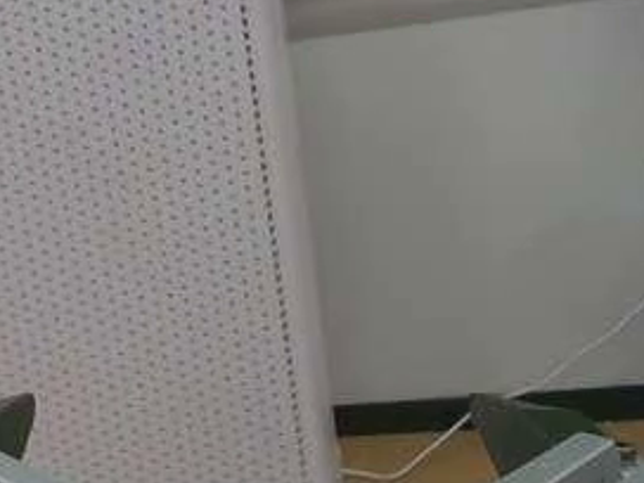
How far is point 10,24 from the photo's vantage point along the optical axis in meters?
0.938

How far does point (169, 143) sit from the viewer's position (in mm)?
970

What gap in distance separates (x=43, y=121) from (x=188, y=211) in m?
0.183

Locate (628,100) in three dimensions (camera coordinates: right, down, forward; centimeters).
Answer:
(46.1, -21.6, 146.7)

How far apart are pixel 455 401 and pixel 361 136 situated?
474 mm

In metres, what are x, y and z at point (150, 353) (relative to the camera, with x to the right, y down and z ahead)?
(-0.194, 0.126, 1.035)

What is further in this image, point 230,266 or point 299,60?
point 299,60

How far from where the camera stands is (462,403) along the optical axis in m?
1.598

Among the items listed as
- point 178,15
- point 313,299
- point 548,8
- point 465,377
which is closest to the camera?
point 178,15

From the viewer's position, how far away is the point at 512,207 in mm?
1519

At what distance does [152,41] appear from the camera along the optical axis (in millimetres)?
942

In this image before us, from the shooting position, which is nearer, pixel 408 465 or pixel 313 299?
pixel 313 299

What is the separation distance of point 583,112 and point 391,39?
31.4cm

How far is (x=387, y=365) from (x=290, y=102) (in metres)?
0.706

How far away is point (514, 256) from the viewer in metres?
1.541

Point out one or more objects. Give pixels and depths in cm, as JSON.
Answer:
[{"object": "white perforated appliance", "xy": [41, 114], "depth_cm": 96.4}]

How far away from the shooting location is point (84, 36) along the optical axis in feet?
3.087

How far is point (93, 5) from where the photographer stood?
93.2 centimetres
